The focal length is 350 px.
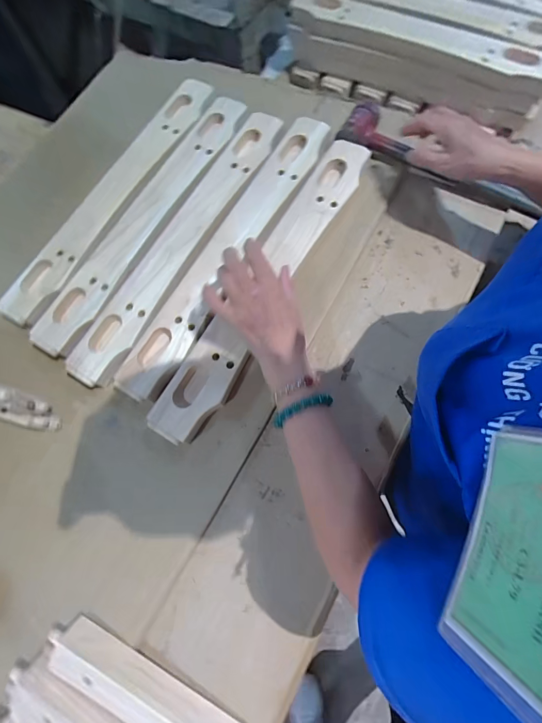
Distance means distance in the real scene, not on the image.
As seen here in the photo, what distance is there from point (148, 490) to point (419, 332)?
389 mm

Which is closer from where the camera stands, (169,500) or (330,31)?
(169,500)

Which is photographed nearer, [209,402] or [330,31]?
[209,402]

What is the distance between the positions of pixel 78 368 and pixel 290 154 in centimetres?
42.6

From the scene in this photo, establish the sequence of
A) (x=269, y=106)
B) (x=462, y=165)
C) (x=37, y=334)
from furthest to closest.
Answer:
(x=269, y=106) → (x=37, y=334) → (x=462, y=165)

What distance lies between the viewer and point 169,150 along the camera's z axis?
54.7cm

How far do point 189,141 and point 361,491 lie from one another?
546 mm

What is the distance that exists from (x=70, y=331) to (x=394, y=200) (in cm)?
48.8

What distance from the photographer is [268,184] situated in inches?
19.35

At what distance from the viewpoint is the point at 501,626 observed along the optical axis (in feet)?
0.443

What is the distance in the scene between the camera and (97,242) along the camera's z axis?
50.0 cm

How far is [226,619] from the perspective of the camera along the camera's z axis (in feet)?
1.234

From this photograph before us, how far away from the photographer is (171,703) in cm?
33.9

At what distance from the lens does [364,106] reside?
19.65 inches

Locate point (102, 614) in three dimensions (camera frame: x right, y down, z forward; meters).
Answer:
(-0.186, 0.279, 0.382)

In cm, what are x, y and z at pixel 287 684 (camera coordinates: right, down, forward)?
(1.6, 32.7, 35.1)

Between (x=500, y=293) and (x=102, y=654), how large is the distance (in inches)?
19.27

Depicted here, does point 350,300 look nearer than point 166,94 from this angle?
Yes

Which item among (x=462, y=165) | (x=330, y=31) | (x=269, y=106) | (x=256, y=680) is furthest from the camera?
(x=269, y=106)

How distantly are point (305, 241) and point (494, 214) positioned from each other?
0.268 meters

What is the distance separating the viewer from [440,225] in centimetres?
49.2

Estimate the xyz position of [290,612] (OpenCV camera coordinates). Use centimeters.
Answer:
(2.1, 26.6, 36.7)

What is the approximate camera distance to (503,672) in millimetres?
127
